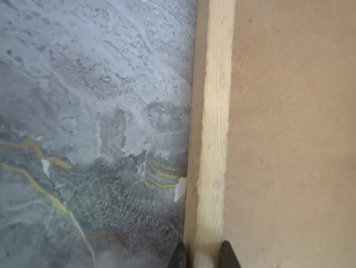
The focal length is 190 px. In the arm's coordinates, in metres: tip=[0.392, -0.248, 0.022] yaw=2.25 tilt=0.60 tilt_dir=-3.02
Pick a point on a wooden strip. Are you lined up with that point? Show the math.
Wooden strip: at (213, 119)
Where the gripper would land, going straight down: (200, 254)
Gap right in the image ≈ 0.003 m
Gap up in the image ≈ 0.062 m
Image right, in the arm's axes = (cos(yaw), sin(yaw)) = (cos(2.25), sin(2.25)) = (-0.628, 0.778)
Image up, in the arm's axes = (-sin(yaw), cos(yaw)) = (-0.778, -0.628)
Move = gap right × image right + gap up × image up = 0.003 × (-0.628, 0.778) + 0.062 × (-0.778, -0.628) = (-0.050, -0.037) m
Goal = tip + move = (0.392, -0.248) + (-0.050, -0.037) = (0.342, -0.285) m
Length of the move = √((-0.050)² + (-0.037)²) = 0.062 m
Lined up (within 0.02 m)? 0.062 ≥ 0.02, so no
